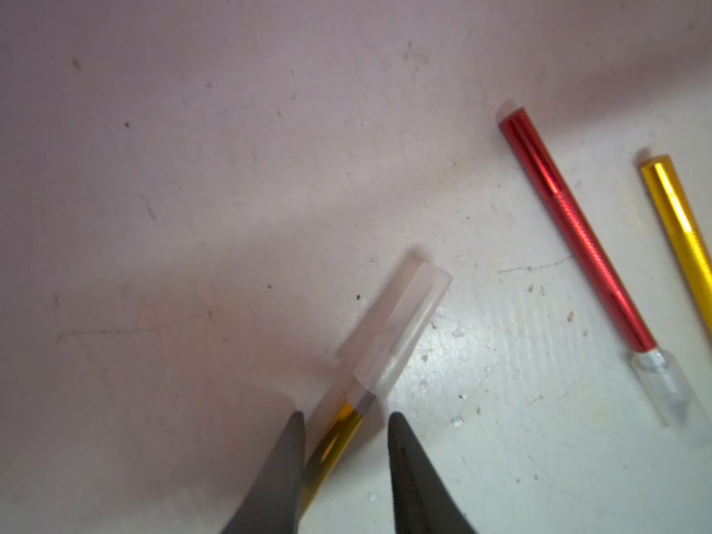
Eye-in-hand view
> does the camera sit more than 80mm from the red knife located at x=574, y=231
Yes
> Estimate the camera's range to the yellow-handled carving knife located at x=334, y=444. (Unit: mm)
97
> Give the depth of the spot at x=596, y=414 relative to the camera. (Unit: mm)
119
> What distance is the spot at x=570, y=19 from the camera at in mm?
98
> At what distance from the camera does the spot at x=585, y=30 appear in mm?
99
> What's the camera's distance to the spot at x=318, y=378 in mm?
96
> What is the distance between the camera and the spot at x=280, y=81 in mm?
83
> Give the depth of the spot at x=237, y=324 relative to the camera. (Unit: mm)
89
